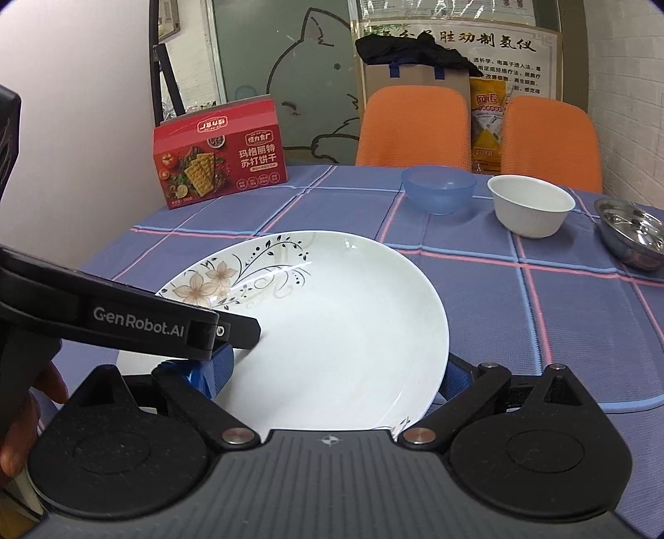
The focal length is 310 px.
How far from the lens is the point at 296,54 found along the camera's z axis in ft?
4.219

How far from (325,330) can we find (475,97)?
4.222 feet

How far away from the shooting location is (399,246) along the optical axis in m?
0.320

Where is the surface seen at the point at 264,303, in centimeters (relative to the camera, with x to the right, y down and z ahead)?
(-4.2, 2.0, 18.7)

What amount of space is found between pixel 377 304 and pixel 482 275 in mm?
154

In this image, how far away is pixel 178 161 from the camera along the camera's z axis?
1.511 feet

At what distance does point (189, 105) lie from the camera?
65.14 inches

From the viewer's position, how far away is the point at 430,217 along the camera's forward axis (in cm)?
36.7

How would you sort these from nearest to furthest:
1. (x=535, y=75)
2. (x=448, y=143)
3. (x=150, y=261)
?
(x=150, y=261), (x=448, y=143), (x=535, y=75)

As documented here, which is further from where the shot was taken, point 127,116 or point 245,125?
point 127,116

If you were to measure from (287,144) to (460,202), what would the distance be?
1.458 metres

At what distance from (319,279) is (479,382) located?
126 millimetres

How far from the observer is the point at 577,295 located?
0.222m

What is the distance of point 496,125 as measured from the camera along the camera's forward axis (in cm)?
102.4

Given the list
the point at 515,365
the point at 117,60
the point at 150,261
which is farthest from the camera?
the point at 117,60

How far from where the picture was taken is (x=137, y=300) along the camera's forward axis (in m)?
0.080

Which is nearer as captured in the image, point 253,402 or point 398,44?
point 253,402

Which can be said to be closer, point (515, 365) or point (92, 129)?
point (515, 365)

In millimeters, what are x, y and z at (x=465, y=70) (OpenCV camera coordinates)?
(507, -767, 921)

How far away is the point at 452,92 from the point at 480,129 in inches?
14.69

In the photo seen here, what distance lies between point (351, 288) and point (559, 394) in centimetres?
12.6

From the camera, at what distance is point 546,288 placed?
23.6 cm

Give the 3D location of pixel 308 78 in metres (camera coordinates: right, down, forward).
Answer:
(-0.125, -0.978, 1.347)
